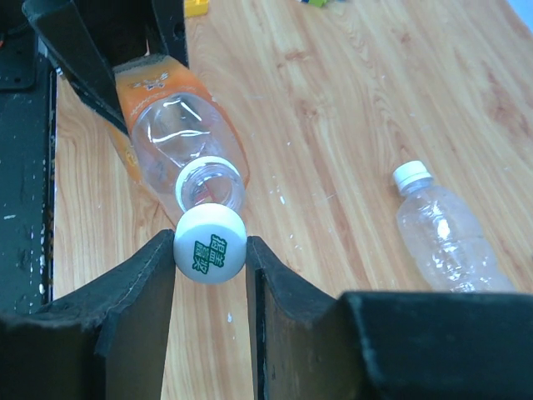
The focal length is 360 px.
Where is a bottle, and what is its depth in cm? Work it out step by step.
Location: (450, 249)
Edge pixels: (411, 253), (475, 218)
Span in pixels = √((475 - 411)² + (253 - 218)²) = 73 px
Physical span ≈ 6.1 cm
Distance = focal length × physical span / span in pixels = 360 × 6.1 / 73 = 30.1 cm
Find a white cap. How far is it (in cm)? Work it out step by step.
Location: (410, 171)
Edge pixels: (395, 180), (424, 167)
Span in pixels = √((424 - 395)² + (180 - 167)²) = 32 px
Physical span ≈ 2.9 cm
Distance = focal length × physical span / span in pixels = 360 × 2.9 / 32 = 32.6 cm
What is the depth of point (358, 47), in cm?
47.9
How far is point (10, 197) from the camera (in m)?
0.311
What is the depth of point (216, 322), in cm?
29.1
